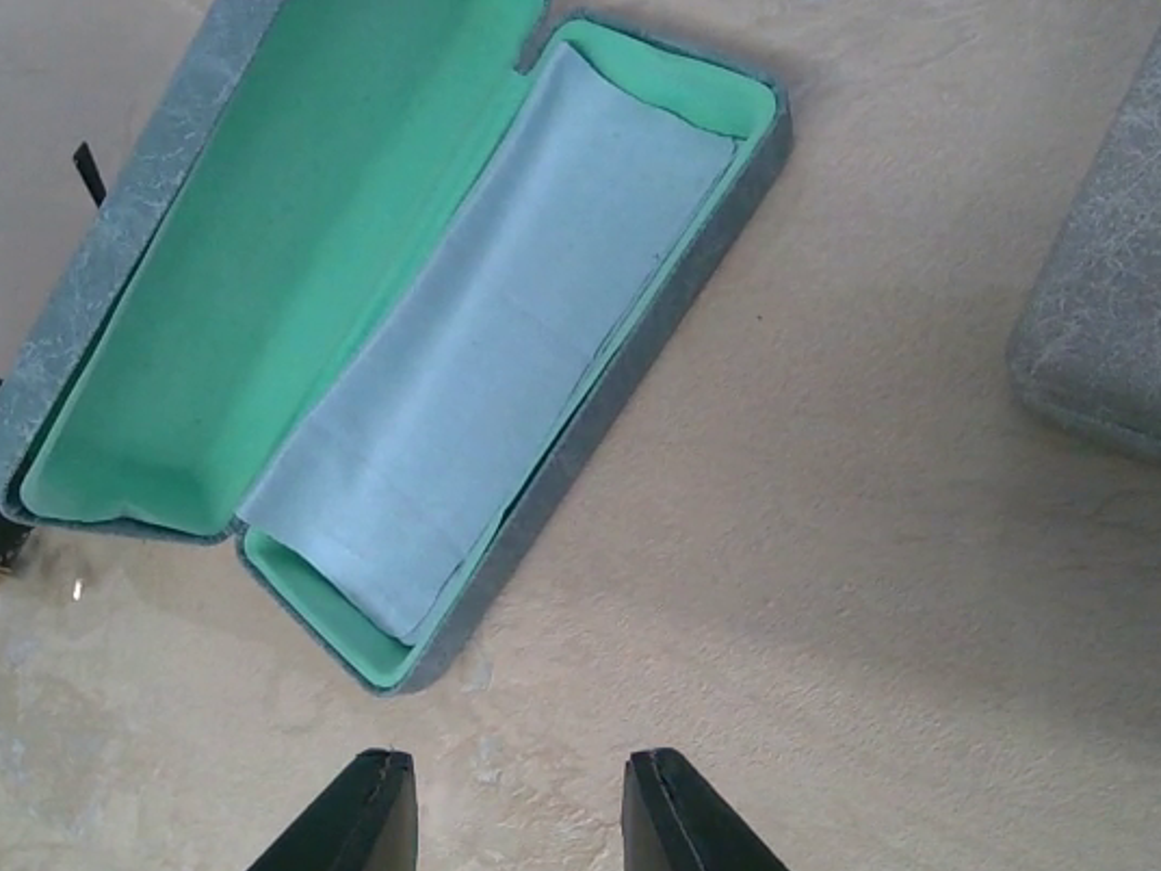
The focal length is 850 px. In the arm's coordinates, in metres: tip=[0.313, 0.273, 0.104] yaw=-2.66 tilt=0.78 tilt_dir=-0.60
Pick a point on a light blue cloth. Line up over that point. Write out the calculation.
Light blue cloth: at (388, 486)
Where the gripper would land: (710, 751)
Error right in the image ≈ -0.078 m
Error up in the image ≈ 0.063 m
Image right, in the arm's axes = (cos(yaw), sin(yaw)) = (cos(-2.66), sin(-2.66)) = (-0.886, -0.463)
Image up, in the arm's axes = (-sin(yaw), cos(yaw)) = (0.463, -0.886)
Move = error right · image right + error up · image up = -0.078 · (-0.886, -0.463) + 0.063 · (0.463, -0.886) = (0.098, -0.020) m
New position = tip + move = (0.313, 0.273) + (0.098, -0.020) = (0.411, 0.253) m
Length of the move = √(0.098² + (-0.020)²) = 0.100 m
Lined up before the move (within 0.02 m)? 0.100 ≥ 0.02, so no
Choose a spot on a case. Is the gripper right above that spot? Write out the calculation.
Case: at (412, 226)
Where the gripper would land: (710, 751)
Error right in the image ≈ -0.064 m
Error up in the image ≈ 0.125 m
Image right, in the arm's axes = (cos(yaw), sin(yaw)) = (cos(-2.66), sin(-2.66)) = (-0.886, -0.463)
Image up, in the arm's axes = (-sin(yaw), cos(yaw)) = (0.463, -0.886)
Move = error right · image right + error up · image up = -0.064 · (-0.886, -0.463) + 0.125 · (0.463, -0.886) = (0.115, -0.081) m
New position = tip + move = (0.313, 0.273) + (0.115, -0.081) = (0.428, 0.192) m
Length of the move = √(0.115² + (-0.081)²) = 0.141 m
Lined up (within 0.02 m)? 0.141 ≥ 0.02, so no
